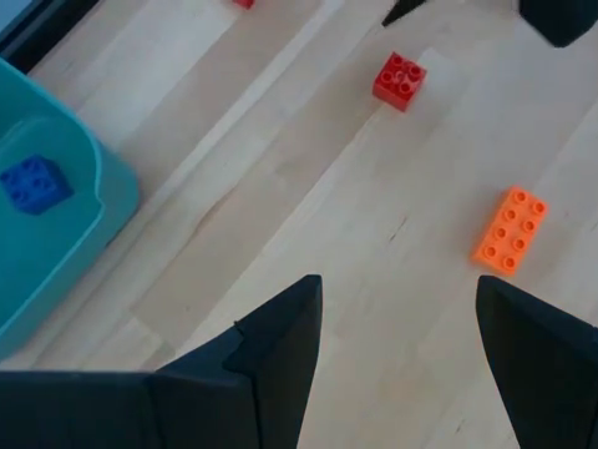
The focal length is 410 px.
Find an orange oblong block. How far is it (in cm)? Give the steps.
Location: (510, 230)
Opposite edges: (488, 220), (530, 243)
Apparent size = √((530 - 488)² + (243 - 220)²) = 48 px
Real size ≈ 3.5 cm
Distance = focal length · real size / apparent size = 410 · 3.5 / 48 = 29.9 cm
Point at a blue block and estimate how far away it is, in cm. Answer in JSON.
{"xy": [31, 183], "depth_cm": 28.6}
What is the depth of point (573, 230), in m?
0.326
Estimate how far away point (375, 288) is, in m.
0.313
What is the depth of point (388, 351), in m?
0.307
